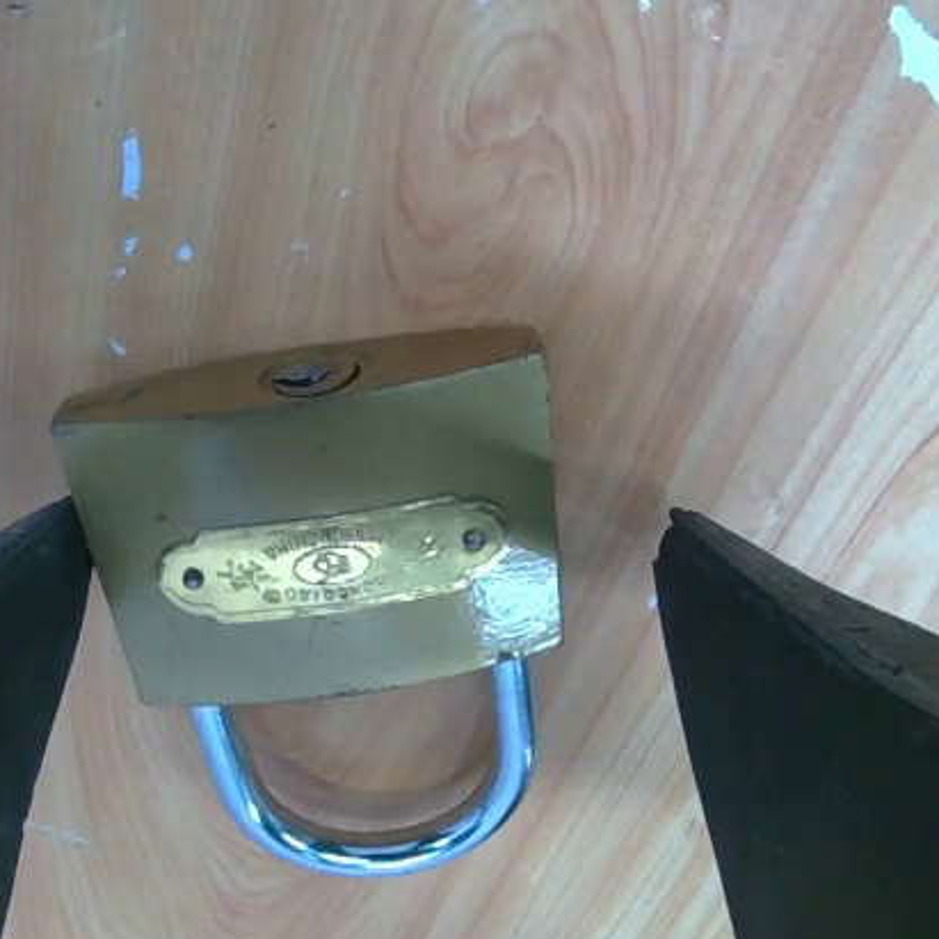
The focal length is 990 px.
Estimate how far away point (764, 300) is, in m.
0.137
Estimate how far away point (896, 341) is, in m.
0.139
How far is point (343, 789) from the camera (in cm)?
18.4
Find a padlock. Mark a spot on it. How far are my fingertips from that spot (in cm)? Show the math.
Where the fingertips would meet: pixel (371, 527), depth ≈ 14.9 cm
Padlock: pixel (311, 483), depth ≈ 13.1 cm
Ahead = object depth − fingertip depth = 13.1 − 14.9 = -1.8 cm
Right of the fingertips ≈ -0.8 cm
Down from the fingertips ≈ -0.8 cm
Total distance = √(ahead² + right² + down²) = √((-1.8)² + (-0.8)² + (-0.8)²) = 2.1 cm
